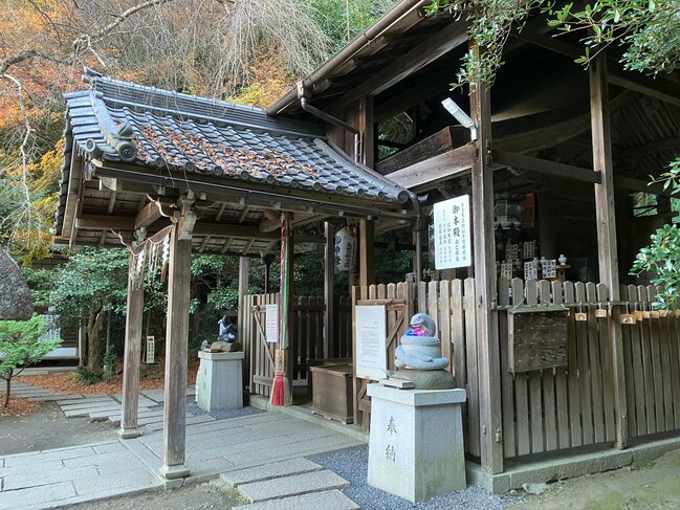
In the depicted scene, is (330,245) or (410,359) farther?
(330,245)

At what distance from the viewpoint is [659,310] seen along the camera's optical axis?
612 centimetres

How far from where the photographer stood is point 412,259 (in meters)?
14.5

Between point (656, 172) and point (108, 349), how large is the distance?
47.7 feet

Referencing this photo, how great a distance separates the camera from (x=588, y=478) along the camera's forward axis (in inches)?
204

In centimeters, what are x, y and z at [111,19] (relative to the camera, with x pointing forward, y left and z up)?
(745, 352, 364)

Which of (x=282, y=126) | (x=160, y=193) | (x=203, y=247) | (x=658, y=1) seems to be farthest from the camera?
(x=203, y=247)

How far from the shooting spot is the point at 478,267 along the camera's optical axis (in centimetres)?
496

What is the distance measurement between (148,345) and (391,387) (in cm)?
1011

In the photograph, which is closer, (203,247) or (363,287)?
(363,287)

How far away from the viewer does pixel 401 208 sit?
20.7ft

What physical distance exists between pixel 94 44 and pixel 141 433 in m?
5.76

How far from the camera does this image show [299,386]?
9900 mm

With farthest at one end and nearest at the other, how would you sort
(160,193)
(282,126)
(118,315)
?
(118,315)
(282,126)
(160,193)

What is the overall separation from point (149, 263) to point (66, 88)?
3763mm

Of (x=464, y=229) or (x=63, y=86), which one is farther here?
(x=63, y=86)

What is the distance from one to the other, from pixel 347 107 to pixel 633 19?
4834 millimetres

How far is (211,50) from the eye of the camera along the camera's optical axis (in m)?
6.41

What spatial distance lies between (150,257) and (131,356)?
1.72 metres

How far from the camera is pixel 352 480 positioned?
16.4 feet

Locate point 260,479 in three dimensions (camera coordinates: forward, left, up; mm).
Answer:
(4907, 809, -2278)

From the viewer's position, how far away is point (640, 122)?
952cm

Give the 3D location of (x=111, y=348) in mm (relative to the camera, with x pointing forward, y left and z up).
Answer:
(14430, 6821, -2784)
